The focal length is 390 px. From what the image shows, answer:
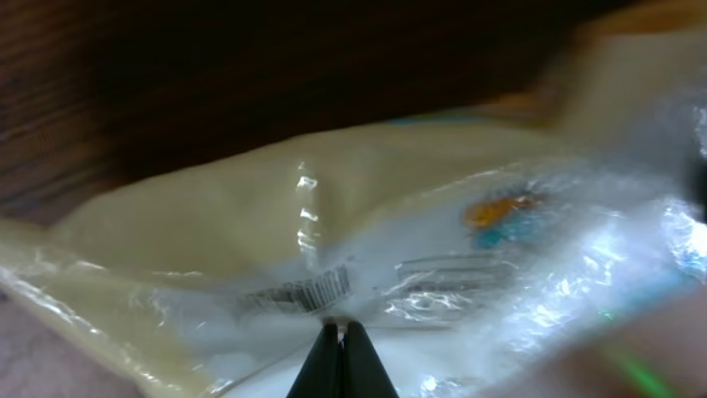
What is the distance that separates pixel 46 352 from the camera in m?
0.107

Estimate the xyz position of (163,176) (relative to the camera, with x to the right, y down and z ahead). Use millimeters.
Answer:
(-49, -6, 99)

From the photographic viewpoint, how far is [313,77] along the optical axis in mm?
103

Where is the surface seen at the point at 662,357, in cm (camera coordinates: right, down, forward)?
(19.6, 10.0, 24.7)

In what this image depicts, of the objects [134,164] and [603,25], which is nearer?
[134,164]

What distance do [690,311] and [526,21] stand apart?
226mm

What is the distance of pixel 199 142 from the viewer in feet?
0.326

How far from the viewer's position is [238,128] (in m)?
0.101

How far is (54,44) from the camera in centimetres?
8.2

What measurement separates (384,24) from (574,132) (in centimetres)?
7.7

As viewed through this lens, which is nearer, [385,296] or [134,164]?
[134,164]

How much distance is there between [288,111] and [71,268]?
7.0 centimetres

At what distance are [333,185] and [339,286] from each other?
0.032 metres

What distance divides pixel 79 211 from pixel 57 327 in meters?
0.036

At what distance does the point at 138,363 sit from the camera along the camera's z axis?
0.114 metres

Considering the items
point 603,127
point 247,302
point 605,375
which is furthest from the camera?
point 605,375

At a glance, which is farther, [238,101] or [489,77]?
[489,77]

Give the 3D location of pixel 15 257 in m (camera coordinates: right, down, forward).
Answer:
(-0.083, 0.014, 0.094)

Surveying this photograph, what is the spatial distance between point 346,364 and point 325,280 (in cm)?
4.4

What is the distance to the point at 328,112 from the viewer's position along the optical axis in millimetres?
108

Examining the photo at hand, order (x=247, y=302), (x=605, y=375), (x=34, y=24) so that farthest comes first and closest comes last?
1. (x=605, y=375)
2. (x=247, y=302)
3. (x=34, y=24)

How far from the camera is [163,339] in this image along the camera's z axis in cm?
11.3

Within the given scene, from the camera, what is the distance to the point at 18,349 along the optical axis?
10.4 cm
